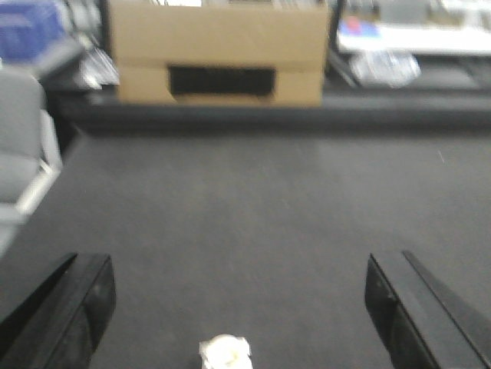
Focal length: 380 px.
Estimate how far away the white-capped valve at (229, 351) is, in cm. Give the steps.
Physical size ≈ 5.0 cm
Edge pixels: (199, 351), (250, 351)
Apparent size = 250 − 199 = 51 px
Distance from the camera = focal length × physical size ÷ apparent size = 380 × 5.0 ÷ 51 = 37.3 cm
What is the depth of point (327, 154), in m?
0.852
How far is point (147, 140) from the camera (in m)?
0.903
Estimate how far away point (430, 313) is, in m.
0.079
